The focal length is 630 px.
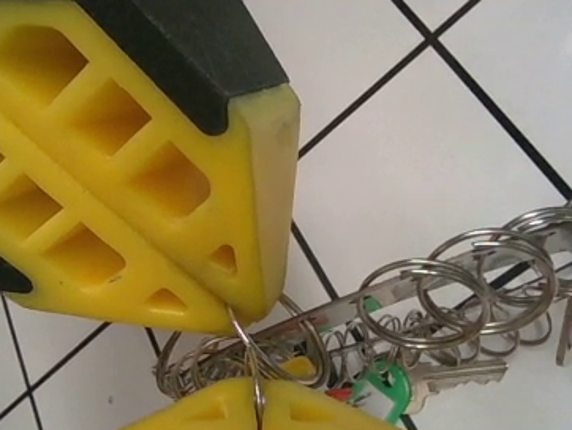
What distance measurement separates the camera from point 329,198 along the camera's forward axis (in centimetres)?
28.5

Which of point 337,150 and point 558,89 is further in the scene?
point 337,150

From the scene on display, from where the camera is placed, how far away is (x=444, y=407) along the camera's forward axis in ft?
0.80

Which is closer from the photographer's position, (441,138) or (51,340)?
(441,138)

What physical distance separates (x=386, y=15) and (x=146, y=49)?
0.23 meters

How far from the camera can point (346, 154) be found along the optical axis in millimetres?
283

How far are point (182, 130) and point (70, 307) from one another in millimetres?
39

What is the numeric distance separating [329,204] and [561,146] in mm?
98

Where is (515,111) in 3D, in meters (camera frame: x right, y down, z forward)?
(0.090, -0.041, 0.247)

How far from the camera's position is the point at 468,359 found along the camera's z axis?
240mm

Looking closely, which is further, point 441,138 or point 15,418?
point 15,418

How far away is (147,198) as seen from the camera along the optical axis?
0.09m

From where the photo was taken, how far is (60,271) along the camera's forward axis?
9.8 cm

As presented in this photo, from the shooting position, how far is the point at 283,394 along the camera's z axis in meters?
0.09

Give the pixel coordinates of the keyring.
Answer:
(493, 277)

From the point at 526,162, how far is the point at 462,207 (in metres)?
0.03

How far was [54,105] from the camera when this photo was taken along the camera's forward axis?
0.271 feet

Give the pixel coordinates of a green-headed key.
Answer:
[383,392]

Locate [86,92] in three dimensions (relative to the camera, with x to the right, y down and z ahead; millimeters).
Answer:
(-27, -16, 81)
